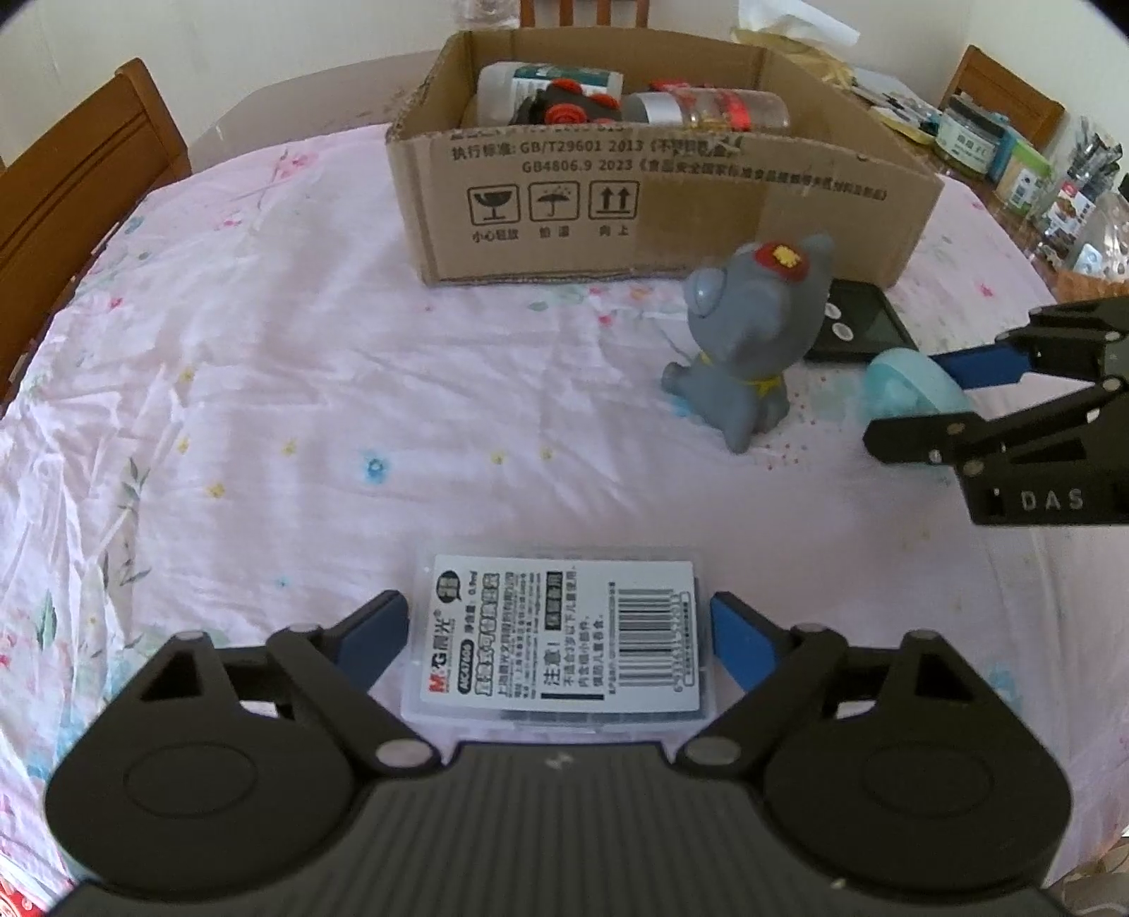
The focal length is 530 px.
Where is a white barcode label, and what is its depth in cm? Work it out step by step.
Position in the image: (519, 632)
Endpoints: (427, 631), (698, 639)
Size in the image = sqrt((698 - 427)^2 + (639 - 631)^2) = 271 px
True size ≈ 7.8 cm
Distance from the camera = focal length * true size / size in the image = 530 * 7.8 / 271 = 15.3 cm
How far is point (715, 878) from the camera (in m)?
0.038
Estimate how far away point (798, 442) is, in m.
0.188
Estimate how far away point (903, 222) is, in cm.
19.2
